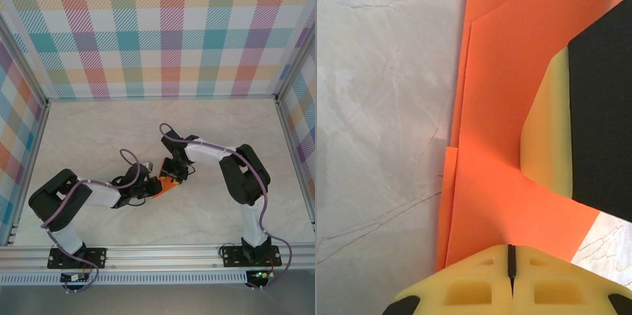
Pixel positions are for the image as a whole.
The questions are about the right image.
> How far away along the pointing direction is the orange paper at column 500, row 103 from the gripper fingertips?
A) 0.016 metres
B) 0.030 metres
B
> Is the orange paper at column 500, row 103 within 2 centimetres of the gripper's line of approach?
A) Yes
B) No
B
